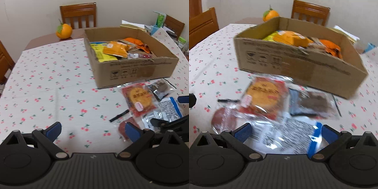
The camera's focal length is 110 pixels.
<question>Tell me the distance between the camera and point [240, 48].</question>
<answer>17.5 centimeters.</answer>
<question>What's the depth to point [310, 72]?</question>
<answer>17.8 centimeters.</answer>
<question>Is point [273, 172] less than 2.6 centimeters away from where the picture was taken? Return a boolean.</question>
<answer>False</answer>
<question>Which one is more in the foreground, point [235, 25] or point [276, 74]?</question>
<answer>Point [276, 74].</answer>
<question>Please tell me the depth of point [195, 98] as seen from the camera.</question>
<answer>10.4 centimeters.</answer>
